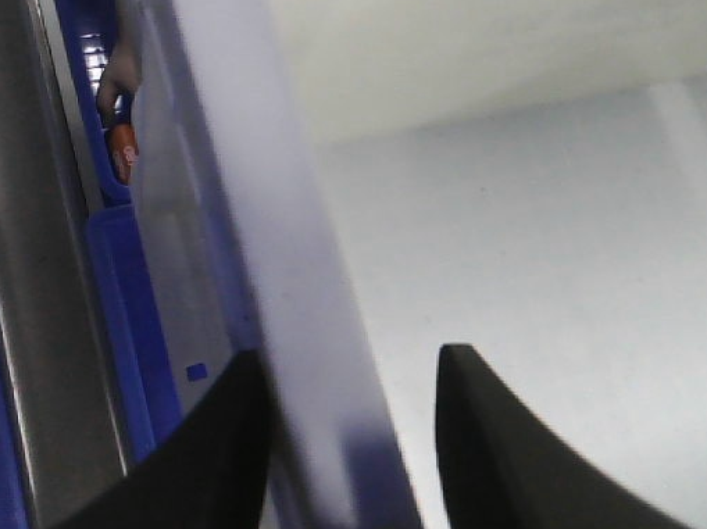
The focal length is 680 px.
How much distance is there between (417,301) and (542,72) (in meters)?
0.124

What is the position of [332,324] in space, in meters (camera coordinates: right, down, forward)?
(-0.003, 0.009, 0.103)

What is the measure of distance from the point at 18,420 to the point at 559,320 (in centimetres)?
24.6

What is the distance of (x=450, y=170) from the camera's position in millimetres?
341

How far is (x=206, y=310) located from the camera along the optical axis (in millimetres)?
138

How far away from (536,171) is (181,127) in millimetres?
265

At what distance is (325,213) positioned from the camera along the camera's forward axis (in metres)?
0.110

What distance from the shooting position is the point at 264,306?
0.104 meters

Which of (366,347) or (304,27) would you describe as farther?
(304,27)

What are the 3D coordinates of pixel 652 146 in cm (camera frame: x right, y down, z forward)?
(16.9, -6.7, 38.8)

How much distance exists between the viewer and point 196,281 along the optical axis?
0.475ft

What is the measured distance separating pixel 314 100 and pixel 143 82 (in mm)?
143

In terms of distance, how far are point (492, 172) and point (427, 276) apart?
63 millimetres

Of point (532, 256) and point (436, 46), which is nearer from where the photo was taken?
point (436, 46)

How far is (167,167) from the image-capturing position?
146mm

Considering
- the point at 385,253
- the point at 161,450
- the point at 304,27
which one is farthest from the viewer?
the point at 385,253

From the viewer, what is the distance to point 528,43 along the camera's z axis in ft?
0.964

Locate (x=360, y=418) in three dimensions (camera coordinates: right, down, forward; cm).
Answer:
(0.1, 2.1, 9.8)

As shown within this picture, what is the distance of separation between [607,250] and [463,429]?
0.916ft

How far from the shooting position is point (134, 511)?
0.074 m

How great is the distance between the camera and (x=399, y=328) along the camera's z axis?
1.097 ft

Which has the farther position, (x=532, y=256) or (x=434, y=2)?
(x=532, y=256)

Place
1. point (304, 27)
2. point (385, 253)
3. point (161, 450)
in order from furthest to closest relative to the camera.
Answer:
point (385, 253)
point (304, 27)
point (161, 450)
